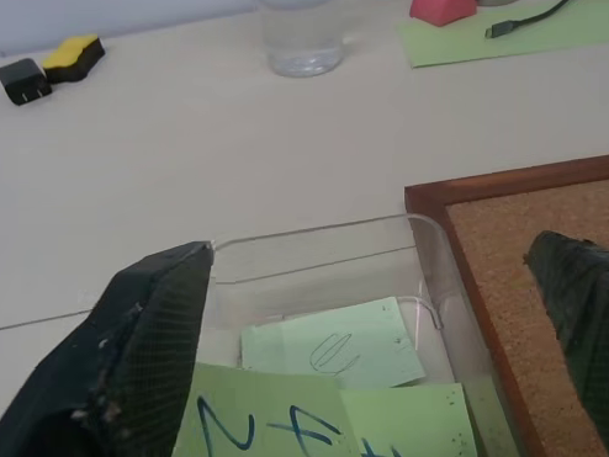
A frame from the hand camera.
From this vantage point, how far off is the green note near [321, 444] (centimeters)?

Estimated at 17.8 cm.

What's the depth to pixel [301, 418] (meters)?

Pixel [301, 418] sits about 0.183 m away.

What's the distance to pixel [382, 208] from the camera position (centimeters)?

Pixel [382, 208] sits about 28.5 cm away.

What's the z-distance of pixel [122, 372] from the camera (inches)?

Looks like 2.5 in.

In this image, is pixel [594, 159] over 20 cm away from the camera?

Yes.

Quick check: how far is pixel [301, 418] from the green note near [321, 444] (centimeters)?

My estimate is 1.2 cm.

